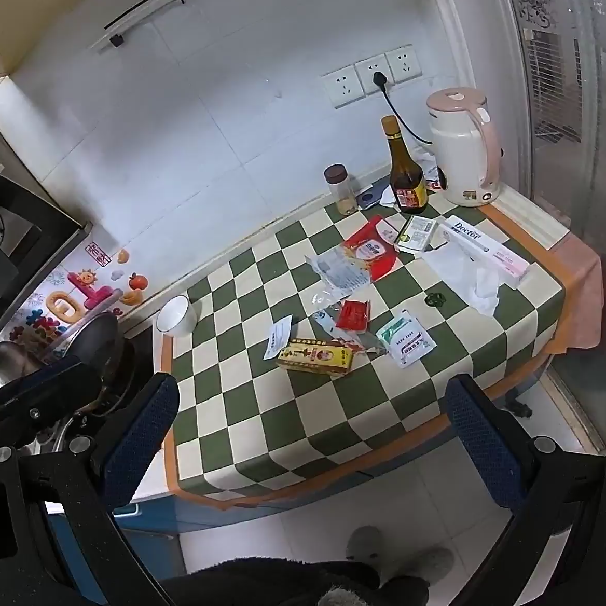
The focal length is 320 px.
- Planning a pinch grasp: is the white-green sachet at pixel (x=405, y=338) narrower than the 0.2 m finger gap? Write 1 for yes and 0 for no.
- 1
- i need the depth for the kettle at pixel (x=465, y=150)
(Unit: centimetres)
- Approx. 57 cm
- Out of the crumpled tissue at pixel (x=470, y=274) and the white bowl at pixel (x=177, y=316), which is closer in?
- The crumpled tissue
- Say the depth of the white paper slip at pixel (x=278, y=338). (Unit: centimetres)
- Approx. 68 cm
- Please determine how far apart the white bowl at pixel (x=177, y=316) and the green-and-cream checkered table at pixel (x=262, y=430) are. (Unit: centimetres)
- Approx. 46 cm
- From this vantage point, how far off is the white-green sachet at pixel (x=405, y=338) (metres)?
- Approx. 0.55 m
